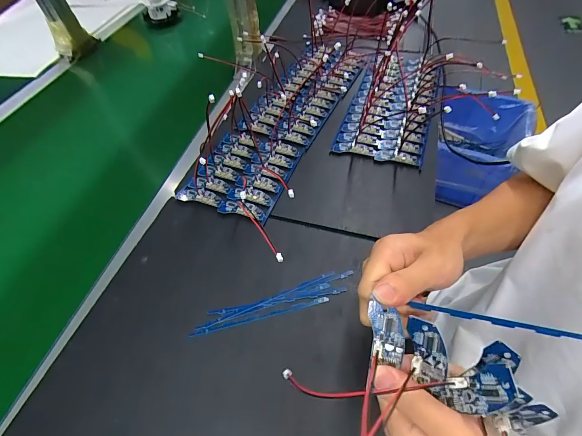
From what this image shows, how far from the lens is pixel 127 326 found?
13.70 inches

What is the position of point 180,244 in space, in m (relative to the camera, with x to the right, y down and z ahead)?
(-0.144, 0.034, 0.403)

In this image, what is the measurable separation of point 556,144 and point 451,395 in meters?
0.248

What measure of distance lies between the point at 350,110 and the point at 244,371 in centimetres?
43.9

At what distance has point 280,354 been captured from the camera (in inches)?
12.66

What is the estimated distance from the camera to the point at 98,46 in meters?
0.724

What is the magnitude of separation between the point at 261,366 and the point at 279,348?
26 mm

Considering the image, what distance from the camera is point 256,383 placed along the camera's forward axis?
1.024ft

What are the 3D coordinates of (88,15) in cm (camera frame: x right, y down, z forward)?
(-53.7, -53.6, 82.5)

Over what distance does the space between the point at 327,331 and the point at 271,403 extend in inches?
3.47

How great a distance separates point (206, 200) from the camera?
0.434 m

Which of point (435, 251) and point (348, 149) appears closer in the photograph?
point (435, 251)

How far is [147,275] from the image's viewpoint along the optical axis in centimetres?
38.3

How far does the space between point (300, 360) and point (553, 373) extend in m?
0.217

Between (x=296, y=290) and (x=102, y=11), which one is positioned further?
(x=102, y=11)

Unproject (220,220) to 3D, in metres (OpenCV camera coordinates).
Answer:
(-0.095, 0.003, 0.420)

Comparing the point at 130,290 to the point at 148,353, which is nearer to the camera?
the point at 148,353

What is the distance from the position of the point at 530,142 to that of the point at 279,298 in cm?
31.0

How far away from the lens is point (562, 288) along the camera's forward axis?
0.845ft

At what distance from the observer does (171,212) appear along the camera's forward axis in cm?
43.3

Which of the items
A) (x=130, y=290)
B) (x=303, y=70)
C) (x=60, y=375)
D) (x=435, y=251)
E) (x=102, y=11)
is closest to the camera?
(x=435, y=251)

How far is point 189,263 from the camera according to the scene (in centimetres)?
38.9

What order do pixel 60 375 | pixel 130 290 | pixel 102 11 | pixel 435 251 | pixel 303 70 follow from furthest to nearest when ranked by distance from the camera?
pixel 102 11, pixel 303 70, pixel 130 290, pixel 60 375, pixel 435 251
